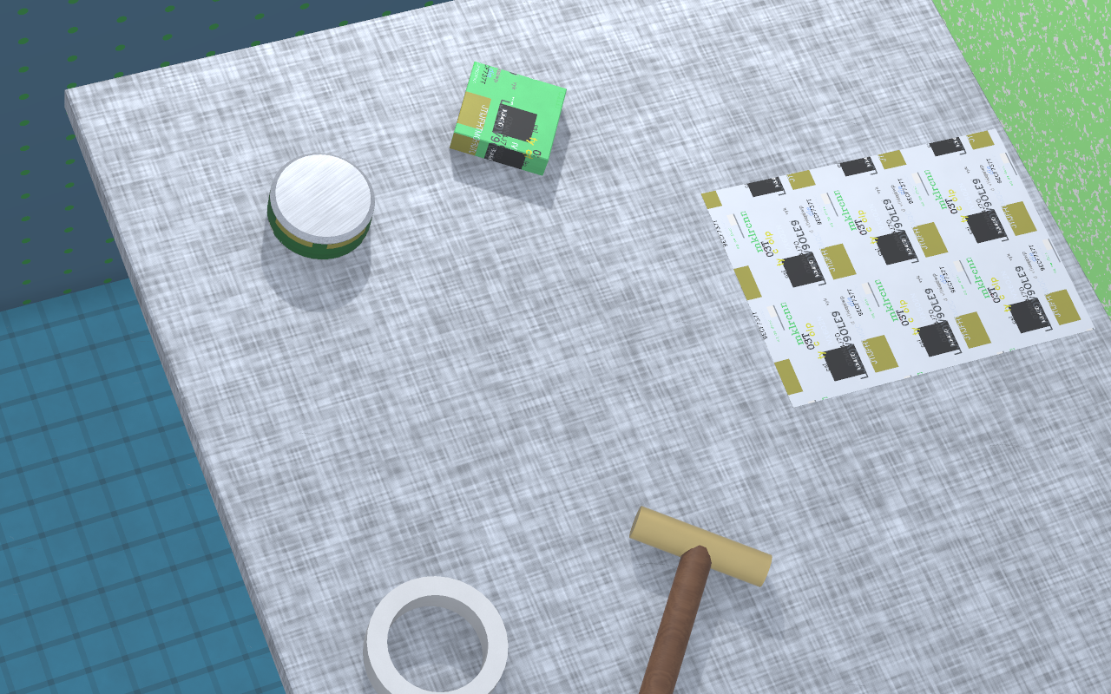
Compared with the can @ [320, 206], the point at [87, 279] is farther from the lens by 0.9 m.
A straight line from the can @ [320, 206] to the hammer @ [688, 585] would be 0.4 m long.
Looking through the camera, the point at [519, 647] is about 1.7 m away.
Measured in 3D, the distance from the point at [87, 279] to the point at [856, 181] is 1.1 m.
